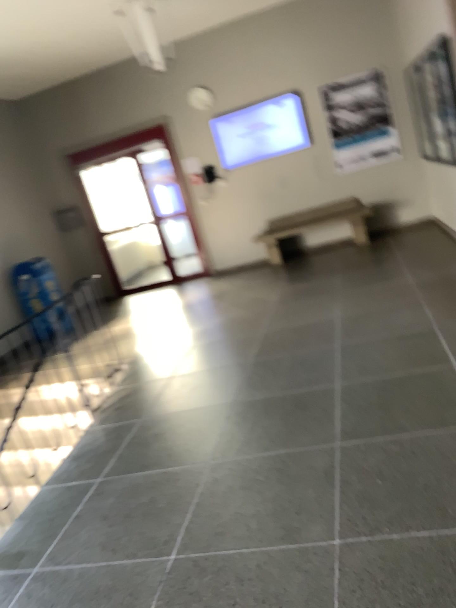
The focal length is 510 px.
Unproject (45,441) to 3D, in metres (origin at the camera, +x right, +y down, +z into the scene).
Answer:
(-1.66, 1.26, 4.62)

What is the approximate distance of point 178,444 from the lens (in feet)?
10.0

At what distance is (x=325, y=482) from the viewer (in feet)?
7.52

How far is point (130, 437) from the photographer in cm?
336

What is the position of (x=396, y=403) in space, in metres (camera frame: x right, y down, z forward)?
(0.90, 0.55, 2.76)

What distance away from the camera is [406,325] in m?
3.76

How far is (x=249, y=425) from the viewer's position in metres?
3.02

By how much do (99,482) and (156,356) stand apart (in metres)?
1.94

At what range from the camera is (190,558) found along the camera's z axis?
2092mm

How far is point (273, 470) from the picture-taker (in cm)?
250

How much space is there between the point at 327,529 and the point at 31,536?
5.03 ft

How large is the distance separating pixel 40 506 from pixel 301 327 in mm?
2435

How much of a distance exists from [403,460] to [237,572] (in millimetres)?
876

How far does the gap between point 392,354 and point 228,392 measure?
1.13 meters

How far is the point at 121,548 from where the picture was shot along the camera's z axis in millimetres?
2283

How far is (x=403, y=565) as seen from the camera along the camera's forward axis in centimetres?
175

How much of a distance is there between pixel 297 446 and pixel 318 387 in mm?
656

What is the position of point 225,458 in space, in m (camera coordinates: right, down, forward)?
(-0.02, 0.83, 2.73)
